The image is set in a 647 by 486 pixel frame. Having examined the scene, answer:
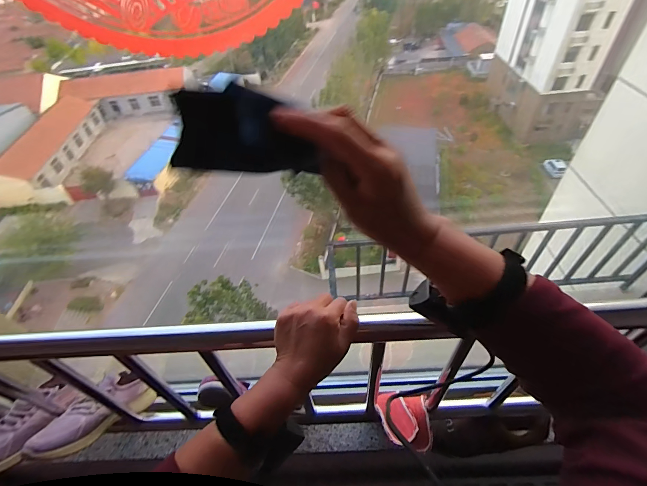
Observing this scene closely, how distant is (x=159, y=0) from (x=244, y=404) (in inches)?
15.33

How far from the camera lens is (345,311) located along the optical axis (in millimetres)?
422

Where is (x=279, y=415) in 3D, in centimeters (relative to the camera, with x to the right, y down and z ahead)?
(-5.0, 19.9, 38.7)

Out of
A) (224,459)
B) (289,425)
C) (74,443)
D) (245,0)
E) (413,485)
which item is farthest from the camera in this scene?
(413,485)

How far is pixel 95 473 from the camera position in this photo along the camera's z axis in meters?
0.784

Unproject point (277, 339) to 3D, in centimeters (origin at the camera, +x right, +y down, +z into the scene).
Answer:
(-5.7, 12.1, 42.3)

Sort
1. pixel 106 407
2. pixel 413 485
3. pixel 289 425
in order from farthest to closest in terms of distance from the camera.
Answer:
1. pixel 413 485
2. pixel 106 407
3. pixel 289 425

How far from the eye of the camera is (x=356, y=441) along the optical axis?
2.543 ft

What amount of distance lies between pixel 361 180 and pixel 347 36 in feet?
0.386

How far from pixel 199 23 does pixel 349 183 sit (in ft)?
0.555

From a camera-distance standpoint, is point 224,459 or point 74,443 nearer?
point 224,459

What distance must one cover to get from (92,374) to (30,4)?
743 mm

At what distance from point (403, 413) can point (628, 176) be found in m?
0.588

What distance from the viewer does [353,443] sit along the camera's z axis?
2.542 ft

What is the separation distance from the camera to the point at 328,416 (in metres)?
0.704

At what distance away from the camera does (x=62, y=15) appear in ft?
0.842

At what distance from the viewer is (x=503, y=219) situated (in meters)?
0.654

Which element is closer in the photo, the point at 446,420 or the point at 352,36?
the point at 352,36

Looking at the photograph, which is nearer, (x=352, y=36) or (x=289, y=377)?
(x=352, y=36)

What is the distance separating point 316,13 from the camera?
0.841 feet

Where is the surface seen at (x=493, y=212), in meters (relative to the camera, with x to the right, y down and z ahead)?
(0.335, -0.059, 0.662)

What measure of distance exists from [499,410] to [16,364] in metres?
1.326

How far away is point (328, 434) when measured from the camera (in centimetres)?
78.6
